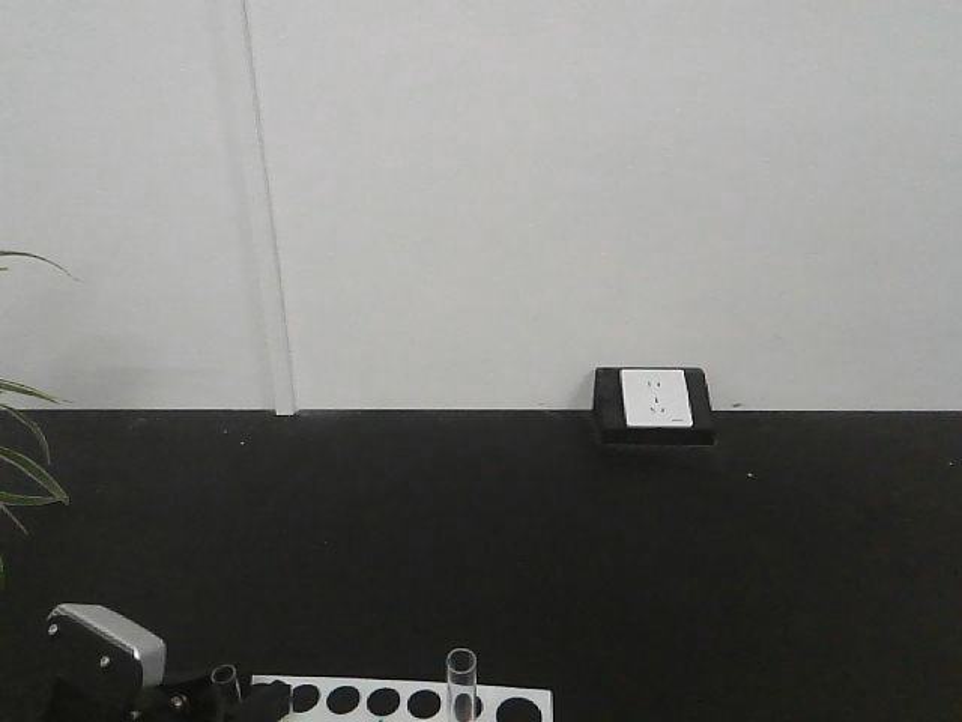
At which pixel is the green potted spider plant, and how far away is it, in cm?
(18, 491), 86.9 cm
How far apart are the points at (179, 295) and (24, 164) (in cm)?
23.4
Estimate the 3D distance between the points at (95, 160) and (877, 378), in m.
1.07
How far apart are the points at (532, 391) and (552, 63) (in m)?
0.43
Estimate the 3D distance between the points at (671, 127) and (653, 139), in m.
0.03
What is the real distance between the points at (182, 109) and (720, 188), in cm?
66.5
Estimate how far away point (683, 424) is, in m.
0.96
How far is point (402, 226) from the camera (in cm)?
94.4
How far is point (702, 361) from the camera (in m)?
1.02
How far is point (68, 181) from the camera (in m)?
0.92
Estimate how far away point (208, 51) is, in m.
0.86
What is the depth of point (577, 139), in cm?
89.6
